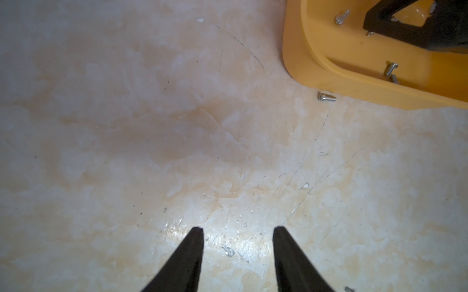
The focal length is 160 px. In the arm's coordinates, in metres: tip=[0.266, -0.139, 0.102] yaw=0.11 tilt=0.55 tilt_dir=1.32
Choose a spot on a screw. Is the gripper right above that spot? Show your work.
Screw: pixel (340, 17)
Spot straight below the gripper: (219, 195)
Gap right in the image ≈ 0.155 m
Gap up in the image ≈ 0.206 m
Image right, in the arm's axes = (cos(yaw), sin(yaw)) = (cos(0.11), sin(0.11)) = (0.994, 0.110)
Image up, in the arm's axes = (-sin(yaw), cos(yaw)) = (-0.110, 0.994)
Move = gap right × image right + gap up × image up = 0.155 × (0.994, 0.110) + 0.206 × (-0.110, 0.994) = (0.131, 0.222) m
New position = tip + move = (0.266, -0.139) + (0.131, 0.222) = (0.397, 0.083) m
Length of the move = √(0.131² + 0.222²) = 0.258 m
Lined up (within 0.02 m)? 0.258 ≥ 0.02, so no
